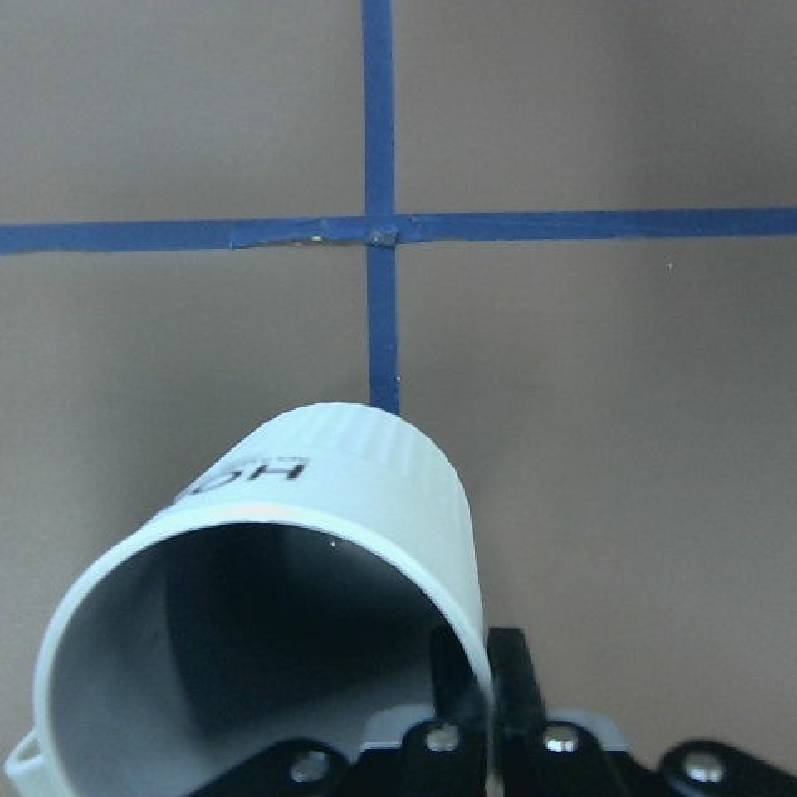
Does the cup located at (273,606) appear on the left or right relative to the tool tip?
Left.
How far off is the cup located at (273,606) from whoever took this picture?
0.227 m.
